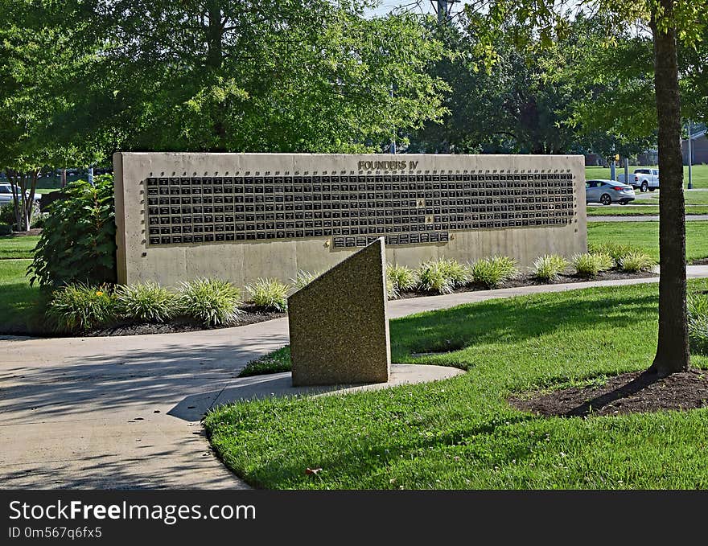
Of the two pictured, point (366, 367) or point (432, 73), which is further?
point (432, 73)

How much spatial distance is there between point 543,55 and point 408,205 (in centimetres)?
591

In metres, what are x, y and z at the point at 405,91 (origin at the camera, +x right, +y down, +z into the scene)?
(1.07, -3.76, 19.58)

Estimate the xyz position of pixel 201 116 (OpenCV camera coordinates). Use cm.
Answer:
(-271, -279, 1680)

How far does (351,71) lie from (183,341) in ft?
25.7

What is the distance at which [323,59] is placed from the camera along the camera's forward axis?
57.7 ft

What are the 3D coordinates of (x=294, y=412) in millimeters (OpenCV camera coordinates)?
(-447, 1045, 7059)

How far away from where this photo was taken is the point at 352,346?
8.23 meters

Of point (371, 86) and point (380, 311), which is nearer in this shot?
point (380, 311)

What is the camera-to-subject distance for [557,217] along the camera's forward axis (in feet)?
60.6

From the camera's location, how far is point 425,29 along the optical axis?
19.7m

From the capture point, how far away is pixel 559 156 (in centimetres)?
1870

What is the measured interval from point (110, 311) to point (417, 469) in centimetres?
829

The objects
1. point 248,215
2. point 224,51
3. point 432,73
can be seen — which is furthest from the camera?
point 432,73

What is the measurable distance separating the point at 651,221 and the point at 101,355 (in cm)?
2633

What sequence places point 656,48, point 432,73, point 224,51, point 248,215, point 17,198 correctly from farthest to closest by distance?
point 432,73 → point 17,198 → point 224,51 → point 248,215 → point 656,48

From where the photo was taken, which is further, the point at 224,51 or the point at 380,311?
the point at 224,51

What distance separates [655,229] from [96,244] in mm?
20605

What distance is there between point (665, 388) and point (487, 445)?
1.86 meters

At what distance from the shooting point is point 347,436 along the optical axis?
6.18m

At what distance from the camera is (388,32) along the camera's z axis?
723 inches

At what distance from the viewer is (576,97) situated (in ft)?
136

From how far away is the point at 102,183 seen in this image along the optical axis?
14.6 metres
